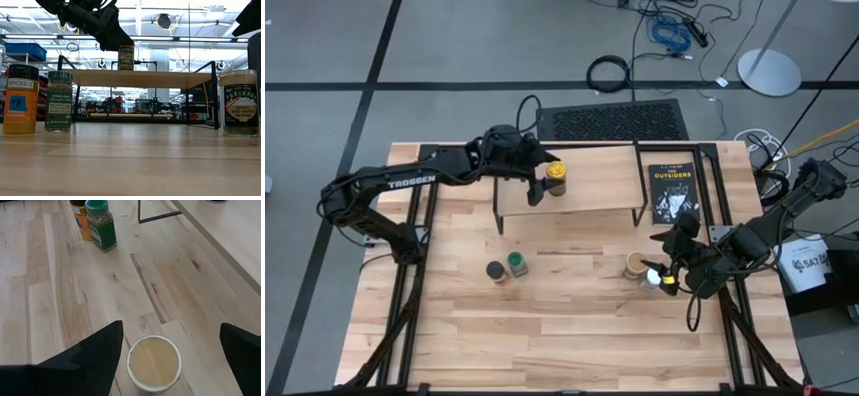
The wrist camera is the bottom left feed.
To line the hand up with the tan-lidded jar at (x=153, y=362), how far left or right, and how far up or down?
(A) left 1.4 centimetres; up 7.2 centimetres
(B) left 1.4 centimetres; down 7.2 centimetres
B

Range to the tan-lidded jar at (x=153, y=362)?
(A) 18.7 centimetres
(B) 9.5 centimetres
A

